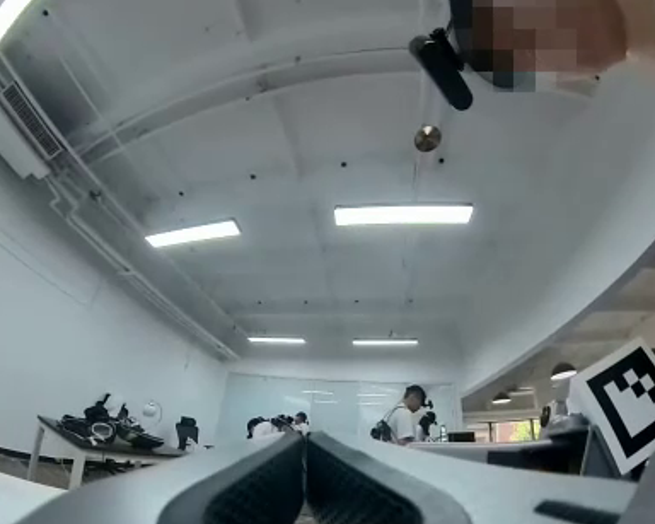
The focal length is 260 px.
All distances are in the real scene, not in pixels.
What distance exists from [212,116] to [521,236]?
13.132ft

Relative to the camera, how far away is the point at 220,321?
542.3 cm

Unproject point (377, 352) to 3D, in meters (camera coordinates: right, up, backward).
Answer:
(1.131, -1.956, -5.337)

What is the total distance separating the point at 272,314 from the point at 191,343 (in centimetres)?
181.0

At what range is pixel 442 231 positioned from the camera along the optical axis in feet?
10.900

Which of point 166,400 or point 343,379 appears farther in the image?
point 343,379

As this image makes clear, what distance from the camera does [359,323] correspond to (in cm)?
569.8

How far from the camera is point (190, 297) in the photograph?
14.764 feet

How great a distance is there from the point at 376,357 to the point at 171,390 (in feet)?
13.808

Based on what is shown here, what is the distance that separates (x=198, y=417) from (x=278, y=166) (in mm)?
4981

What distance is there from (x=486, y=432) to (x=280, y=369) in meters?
6.103

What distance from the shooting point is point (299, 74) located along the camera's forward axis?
6.187 ft

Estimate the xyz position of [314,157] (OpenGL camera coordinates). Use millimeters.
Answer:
(-122, 1087, -2639)

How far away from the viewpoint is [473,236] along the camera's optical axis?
334.6 centimetres

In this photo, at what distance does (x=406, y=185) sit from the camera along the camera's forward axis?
2.833 meters

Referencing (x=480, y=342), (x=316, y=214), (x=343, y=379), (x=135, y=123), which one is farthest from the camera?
(x=343, y=379)

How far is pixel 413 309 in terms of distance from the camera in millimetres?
5045

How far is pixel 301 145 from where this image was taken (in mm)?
2535

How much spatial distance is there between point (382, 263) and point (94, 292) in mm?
4194

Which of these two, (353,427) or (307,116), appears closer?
(307,116)

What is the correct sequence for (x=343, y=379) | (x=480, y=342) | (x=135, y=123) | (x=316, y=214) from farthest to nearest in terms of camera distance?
1. (x=343, y=379)
2. (x=480, y=342)
3. (x=316, y=214)
4. (x=135, y=123)

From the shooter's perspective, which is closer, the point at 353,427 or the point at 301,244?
the point at 301,244

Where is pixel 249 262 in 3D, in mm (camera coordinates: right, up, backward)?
(-1270, 20, -4103)
